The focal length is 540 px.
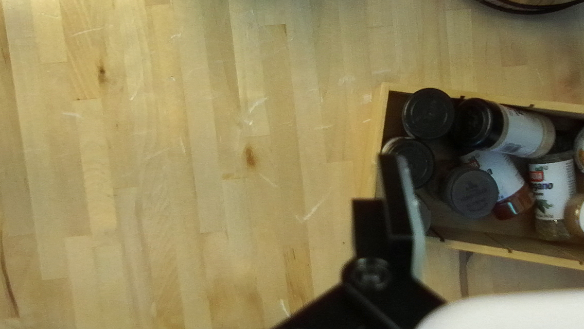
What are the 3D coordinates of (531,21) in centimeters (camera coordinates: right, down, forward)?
(25.6, -15.3, 55.8)

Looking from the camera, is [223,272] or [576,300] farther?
[223,272]

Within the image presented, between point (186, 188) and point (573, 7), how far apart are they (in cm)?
45.6

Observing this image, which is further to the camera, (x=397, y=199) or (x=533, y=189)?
(x=533, y=189)

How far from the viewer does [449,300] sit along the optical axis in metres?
0.581

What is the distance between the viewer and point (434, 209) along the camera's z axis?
53.2 cm

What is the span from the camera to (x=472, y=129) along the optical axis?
457 mm

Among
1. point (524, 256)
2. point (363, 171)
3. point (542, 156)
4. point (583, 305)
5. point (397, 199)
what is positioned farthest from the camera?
point (363, 171)

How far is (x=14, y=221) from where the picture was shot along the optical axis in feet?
1.943

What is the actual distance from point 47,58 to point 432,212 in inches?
16.74

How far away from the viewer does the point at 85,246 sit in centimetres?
59.2

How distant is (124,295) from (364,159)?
295 mm

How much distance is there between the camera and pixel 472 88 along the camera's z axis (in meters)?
0.566

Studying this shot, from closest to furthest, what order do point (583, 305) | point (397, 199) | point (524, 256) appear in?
point (583, 305) < point (397, 199) < point (524, 256)

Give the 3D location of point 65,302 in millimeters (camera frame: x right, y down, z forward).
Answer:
(-240, 147, 597)

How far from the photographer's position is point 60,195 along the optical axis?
1.932 ft

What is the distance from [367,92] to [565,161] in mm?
211

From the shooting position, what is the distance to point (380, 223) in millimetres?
137

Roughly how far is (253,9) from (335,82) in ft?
0.373

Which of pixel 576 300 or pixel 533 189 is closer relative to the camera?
pixel 576 300

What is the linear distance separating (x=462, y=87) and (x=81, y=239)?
0.436 metres

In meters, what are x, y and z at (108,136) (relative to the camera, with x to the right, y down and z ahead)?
(-0.190, -0.030, 0.583)

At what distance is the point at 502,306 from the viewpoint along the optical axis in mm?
90
